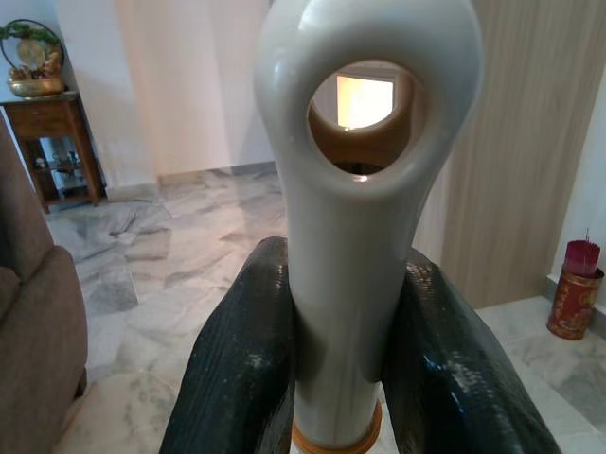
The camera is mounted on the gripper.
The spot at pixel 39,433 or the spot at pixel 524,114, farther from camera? the spot at pixel 524,114
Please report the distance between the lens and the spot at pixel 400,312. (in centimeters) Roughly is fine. about 7 cm
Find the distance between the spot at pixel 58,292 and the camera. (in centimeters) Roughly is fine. about 88 cm
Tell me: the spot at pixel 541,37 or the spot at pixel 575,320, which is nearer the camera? the spot at pixel 541,37
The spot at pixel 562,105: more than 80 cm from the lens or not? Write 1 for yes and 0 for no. 1
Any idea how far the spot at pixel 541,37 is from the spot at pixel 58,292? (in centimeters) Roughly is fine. about 130 cm
